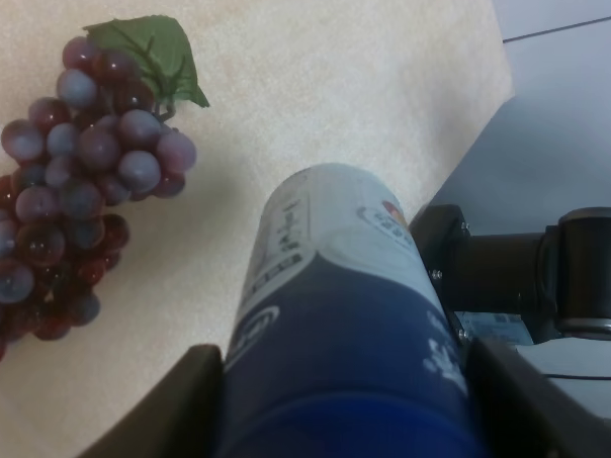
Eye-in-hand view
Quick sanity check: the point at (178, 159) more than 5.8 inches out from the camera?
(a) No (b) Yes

(b) Yes

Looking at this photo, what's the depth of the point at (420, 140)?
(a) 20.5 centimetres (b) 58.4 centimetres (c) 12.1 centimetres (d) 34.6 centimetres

(b) 58.4 centimetres

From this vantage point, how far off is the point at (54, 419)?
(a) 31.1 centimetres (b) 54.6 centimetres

(a) 31.1 centimetres

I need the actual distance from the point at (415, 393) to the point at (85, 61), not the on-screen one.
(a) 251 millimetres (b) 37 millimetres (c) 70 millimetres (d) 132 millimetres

(a) 251 millimetres

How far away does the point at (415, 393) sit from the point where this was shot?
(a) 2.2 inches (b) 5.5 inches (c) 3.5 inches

(c) 3.5 inches

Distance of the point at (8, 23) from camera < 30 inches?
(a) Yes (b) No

(a) Yes

